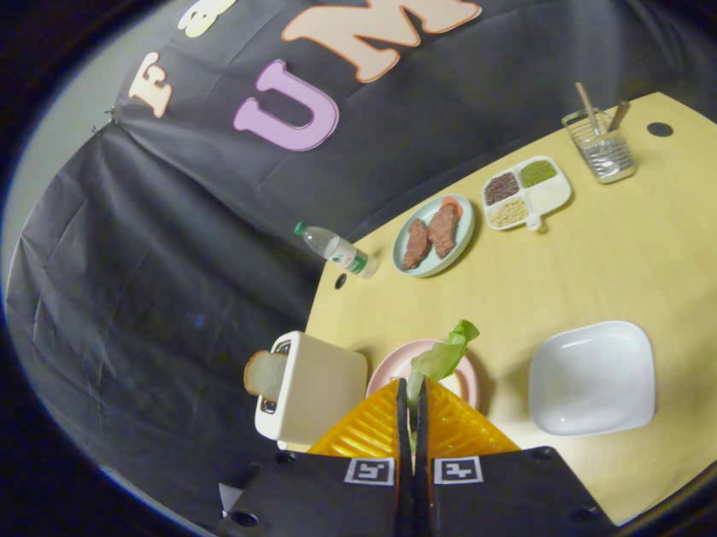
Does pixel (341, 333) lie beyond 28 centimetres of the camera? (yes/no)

yes

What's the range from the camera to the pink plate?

43.4 centimetres

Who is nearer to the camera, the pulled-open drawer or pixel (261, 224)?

pulled-open drawer not found

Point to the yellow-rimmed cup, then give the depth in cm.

no yellow-rimmed cup visible

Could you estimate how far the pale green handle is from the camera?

not in this picture

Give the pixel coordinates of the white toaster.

(312, 387)

